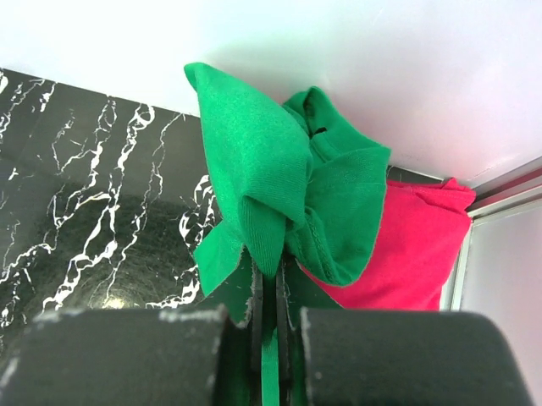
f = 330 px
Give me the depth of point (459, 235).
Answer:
34 centimeters.
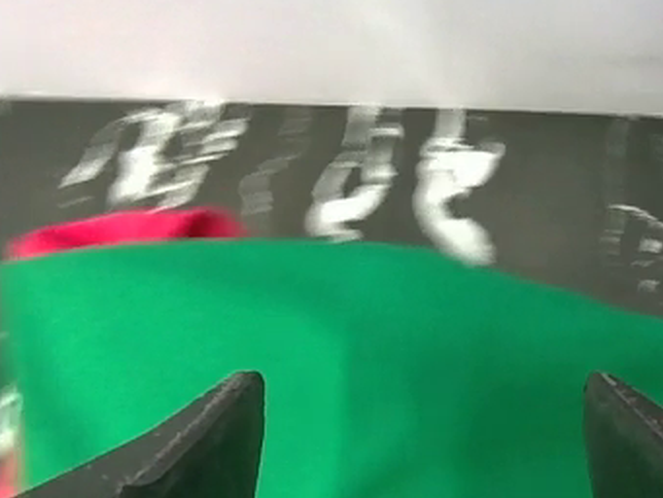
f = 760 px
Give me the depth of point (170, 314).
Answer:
23 centimeters.
